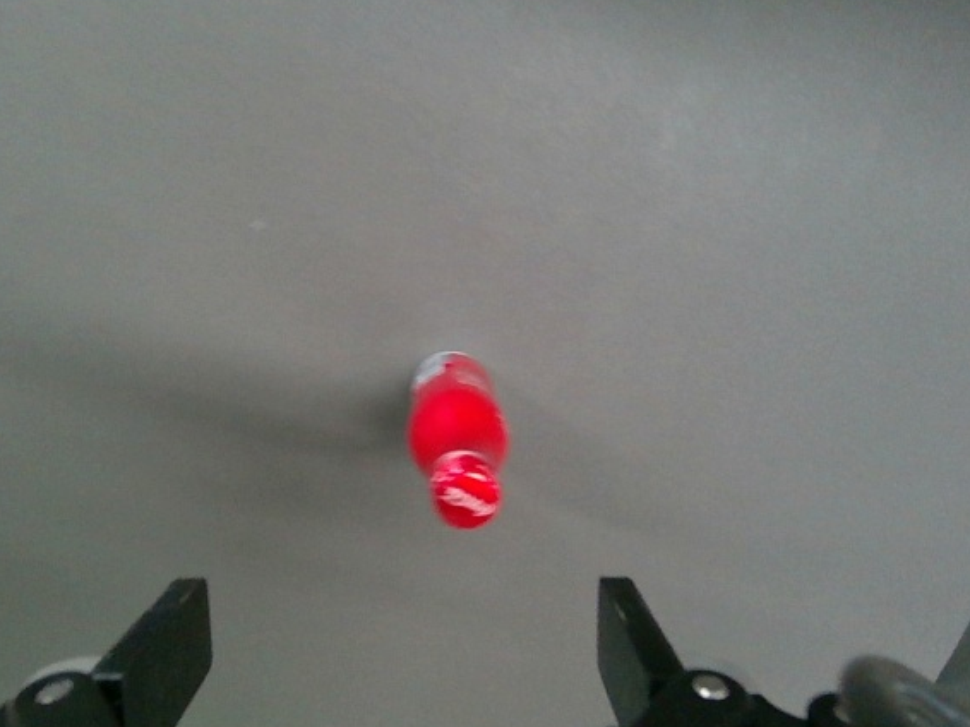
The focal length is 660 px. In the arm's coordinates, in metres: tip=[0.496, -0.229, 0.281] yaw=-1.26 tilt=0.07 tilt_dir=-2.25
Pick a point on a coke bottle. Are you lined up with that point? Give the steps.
Coke bottle: at (456, 439)
Going straight down, the gripper lands at: (407, 360)
Offset right in the image ≈ 0.023 m
Offset up in the image ≈ -0.007 m
Image right, in the arm's axes = (cos(yaw), sin(yaw)) = (cos(-1.26), sin(-1.26)) = (0.306, -0.952)
Image up, in the arm's axes = (-sin(yaw), cos(yaw)) = (0.952, 0.306)
Move = offset right × image right + offset up × image up = 0.023 × (0.306, -0.952) + (-0.007) × (0.952, 0.306) = (0.000, -0.024) m
New position = tip + move = (0.496, -0.229) + (0.000, -0.024) = (0.496, -0.253) m
Distance to move = √(0.000² + (-0.024)²) = 0.024 m
Lined up (within 0.02 m)? 0.024 ≥ 0.02, so no
